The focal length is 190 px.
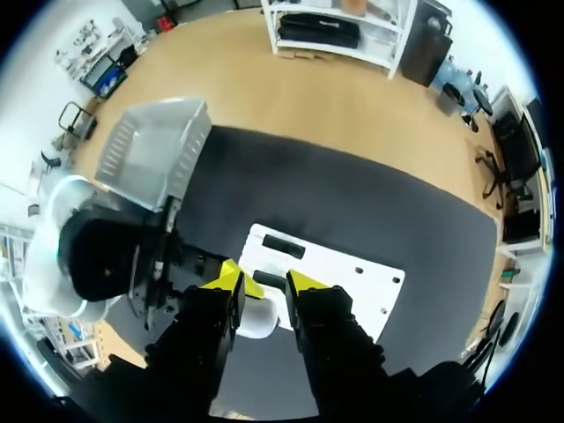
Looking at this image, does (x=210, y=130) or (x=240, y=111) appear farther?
(x=240, y=111)

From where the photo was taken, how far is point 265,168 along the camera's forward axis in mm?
350

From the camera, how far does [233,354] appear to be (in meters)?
0.28

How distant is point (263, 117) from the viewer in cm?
123.4

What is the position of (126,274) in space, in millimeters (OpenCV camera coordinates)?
(-123, 59, 115)

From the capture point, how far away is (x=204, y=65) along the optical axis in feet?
5.00

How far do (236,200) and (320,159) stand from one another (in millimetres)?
176

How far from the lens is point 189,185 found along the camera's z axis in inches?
14.56

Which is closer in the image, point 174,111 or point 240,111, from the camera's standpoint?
point 174,111

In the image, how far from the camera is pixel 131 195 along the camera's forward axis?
39.8 cm

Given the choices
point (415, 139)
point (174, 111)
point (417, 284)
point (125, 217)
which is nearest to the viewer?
point (125, 217)

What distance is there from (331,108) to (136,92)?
99.38 inches

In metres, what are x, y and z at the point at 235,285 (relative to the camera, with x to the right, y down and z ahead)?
(-0.019, 0.043, 0.091)

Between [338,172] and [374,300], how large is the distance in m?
0.24

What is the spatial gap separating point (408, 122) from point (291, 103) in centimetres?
94.9

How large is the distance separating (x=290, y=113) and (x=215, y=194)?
1.09 metres

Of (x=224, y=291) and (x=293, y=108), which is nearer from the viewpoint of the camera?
(x=224, y=291)

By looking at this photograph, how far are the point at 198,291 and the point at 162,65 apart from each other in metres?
3.02

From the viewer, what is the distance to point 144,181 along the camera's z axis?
1.317 ft

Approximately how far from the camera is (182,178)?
34.3 cm

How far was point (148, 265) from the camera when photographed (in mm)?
126

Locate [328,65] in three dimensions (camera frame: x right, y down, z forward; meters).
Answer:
(0.515, -1.265, 1.281)

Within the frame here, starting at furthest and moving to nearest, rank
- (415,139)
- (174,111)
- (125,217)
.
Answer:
(415,139) → (174,111) → (125,217)
